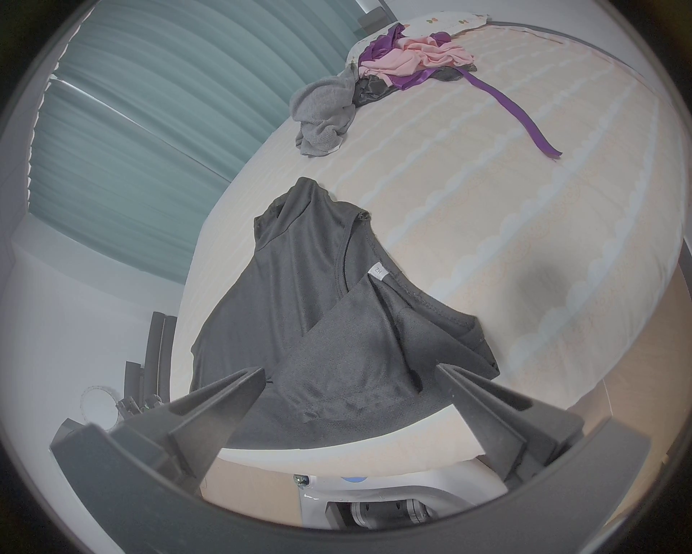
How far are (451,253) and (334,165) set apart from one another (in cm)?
26.8

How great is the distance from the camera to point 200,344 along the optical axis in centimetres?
41.4

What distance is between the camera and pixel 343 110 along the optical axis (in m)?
0.338

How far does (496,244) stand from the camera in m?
0.127

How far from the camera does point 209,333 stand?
38.7 centimetres

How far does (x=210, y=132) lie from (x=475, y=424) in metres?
1.829

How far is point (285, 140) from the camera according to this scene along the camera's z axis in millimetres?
623

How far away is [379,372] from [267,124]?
5.566 feet

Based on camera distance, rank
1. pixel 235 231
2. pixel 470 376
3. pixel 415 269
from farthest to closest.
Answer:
pixel 235 231 > pixel 415 269 > pixel 470 376

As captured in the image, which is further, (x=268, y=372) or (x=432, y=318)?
(x=268, y=372)

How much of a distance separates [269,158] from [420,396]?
85.3cm

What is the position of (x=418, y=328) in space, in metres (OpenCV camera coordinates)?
(0.058, 0.040, 0.140)

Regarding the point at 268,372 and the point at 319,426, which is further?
the point at 268,372

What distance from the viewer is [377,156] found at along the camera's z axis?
0.823 feet

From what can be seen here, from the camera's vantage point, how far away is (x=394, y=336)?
149 millimetres

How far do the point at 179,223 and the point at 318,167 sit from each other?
199.2 cm

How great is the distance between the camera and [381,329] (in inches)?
6.29

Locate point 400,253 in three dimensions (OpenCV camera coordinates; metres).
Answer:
(0.055, -0.024, 0.180)

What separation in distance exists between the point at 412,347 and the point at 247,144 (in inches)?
68.04

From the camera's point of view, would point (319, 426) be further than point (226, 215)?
No

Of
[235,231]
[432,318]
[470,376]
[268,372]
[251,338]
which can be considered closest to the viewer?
[470,376]

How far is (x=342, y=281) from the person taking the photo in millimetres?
204

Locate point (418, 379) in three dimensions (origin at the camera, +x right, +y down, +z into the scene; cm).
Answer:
(5.6, 7.9, 12.7)
